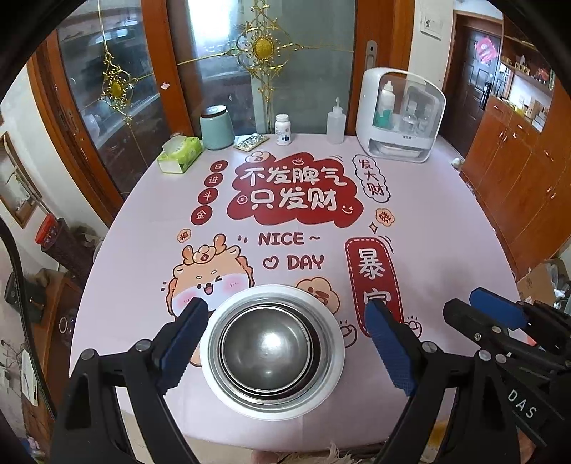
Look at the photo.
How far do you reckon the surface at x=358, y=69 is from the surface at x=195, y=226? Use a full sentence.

A straight line from the surface at x=358, y=69 to the surface at x=195, y=226 would be 710 mm long.

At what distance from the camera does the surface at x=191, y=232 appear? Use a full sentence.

The camera is separated from the surface at x=191, y=232 by 475 mm.

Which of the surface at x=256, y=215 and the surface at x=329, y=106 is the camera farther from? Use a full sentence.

Comparing the surface at x=256, y=215 with the surface at x=329, y=106, the object at greater depth is the surface at x=329, y=106.

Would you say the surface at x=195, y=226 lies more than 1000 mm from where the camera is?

No.

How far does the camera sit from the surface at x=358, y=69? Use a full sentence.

The surface at x=358, y=69 is at a depth of 533 mm.

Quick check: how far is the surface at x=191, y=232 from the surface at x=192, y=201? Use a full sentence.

From the surface at x=191, y=232 to the surface at x=192, y=201 it is 109 mm.

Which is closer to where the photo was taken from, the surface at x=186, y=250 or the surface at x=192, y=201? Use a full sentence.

Of the surface at x=186, y=250 and the surface at x=192, y=201, the shallower in depth is the surface at x=186, y=250.

